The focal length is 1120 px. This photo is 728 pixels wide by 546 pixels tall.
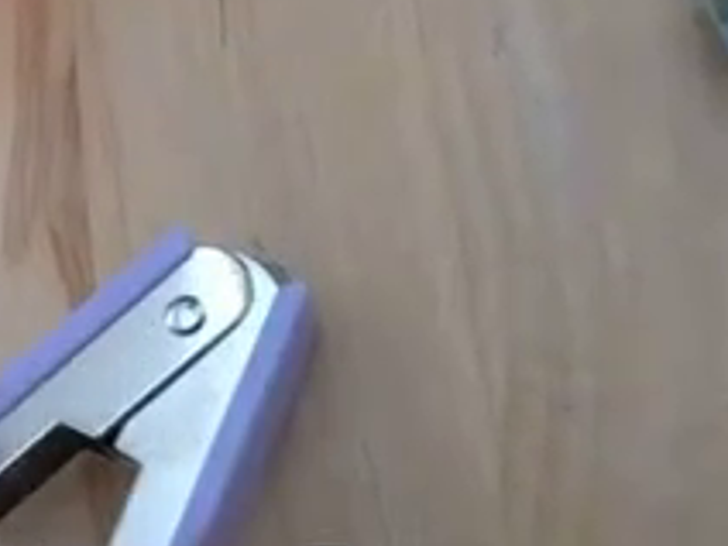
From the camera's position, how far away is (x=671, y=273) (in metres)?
0.12

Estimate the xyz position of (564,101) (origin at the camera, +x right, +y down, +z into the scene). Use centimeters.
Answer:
(2.1, -1.8, 13.3)

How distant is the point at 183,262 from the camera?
5.03 inches

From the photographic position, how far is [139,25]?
0.15m

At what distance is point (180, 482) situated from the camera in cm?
11.6

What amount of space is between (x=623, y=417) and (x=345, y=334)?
0.03 metres

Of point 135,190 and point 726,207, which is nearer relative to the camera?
point 726,207

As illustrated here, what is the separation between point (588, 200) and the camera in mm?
129

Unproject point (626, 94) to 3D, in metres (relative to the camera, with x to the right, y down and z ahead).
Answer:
(0.027, -0.019, 0.132)

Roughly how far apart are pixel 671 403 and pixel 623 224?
20 mm

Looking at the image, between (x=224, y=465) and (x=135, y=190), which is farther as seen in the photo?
(x=135, y=190)

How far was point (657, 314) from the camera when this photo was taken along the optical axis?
4.86 inches

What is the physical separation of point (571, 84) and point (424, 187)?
0.02 meters

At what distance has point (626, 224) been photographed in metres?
0.13

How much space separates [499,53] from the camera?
137 mm

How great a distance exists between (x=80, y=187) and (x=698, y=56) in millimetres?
76

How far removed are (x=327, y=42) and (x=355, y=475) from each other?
55mm

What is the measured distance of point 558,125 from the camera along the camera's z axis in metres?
0.13

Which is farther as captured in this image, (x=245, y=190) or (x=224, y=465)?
(x=245, y=190)

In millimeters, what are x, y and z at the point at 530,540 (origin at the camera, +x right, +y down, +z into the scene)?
(17, 28, 120)

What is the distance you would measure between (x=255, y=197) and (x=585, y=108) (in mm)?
39
